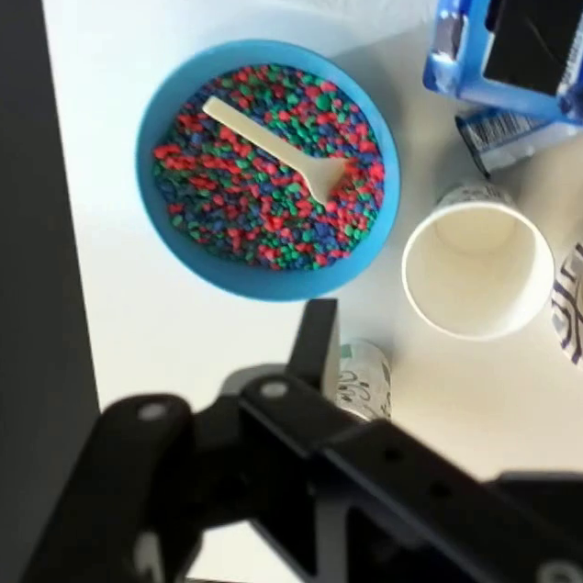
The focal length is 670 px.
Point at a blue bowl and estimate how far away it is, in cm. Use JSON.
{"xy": [265, 285], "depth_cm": 47.3}
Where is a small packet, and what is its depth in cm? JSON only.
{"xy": [510, 137], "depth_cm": 46.9}
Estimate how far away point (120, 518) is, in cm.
8.5
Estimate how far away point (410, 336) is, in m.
0.54
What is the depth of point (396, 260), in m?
0.51
